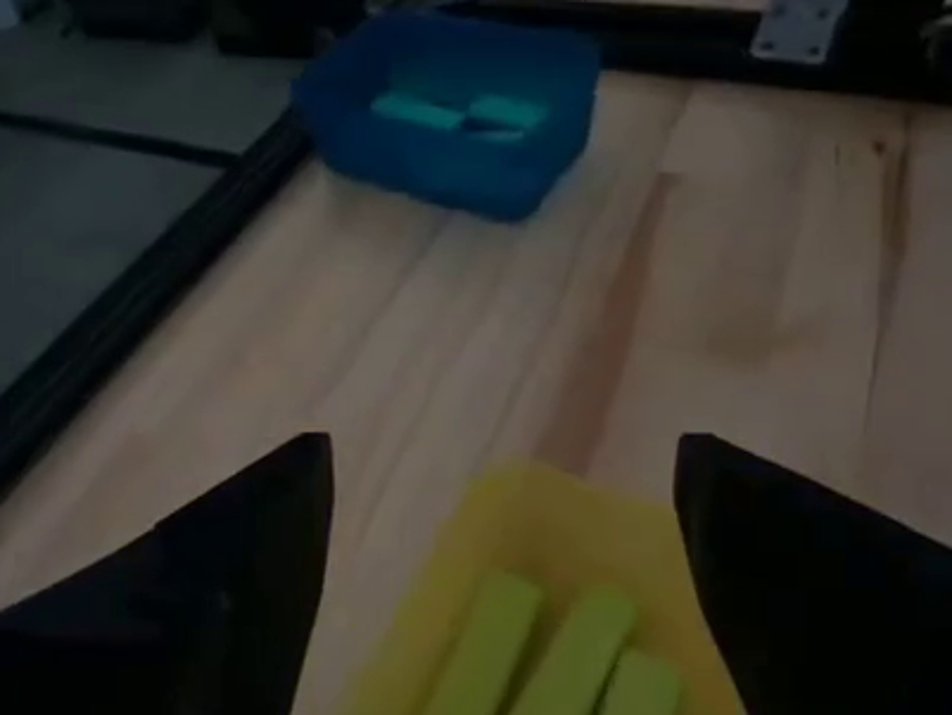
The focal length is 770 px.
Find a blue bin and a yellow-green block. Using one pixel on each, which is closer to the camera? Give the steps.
Blue bin: at (449, 60), depth ≈ 56.0 cm
Yellow-green block: at (461, 711), depth ≈ 28.4 cm
Depths: 28.4 < 56.0
Closer to the camera: yellow-green block
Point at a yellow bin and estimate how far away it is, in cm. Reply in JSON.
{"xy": [540, 526], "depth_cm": 30.8}
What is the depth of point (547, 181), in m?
0.487
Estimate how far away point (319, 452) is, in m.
0.101
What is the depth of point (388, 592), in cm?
33.6
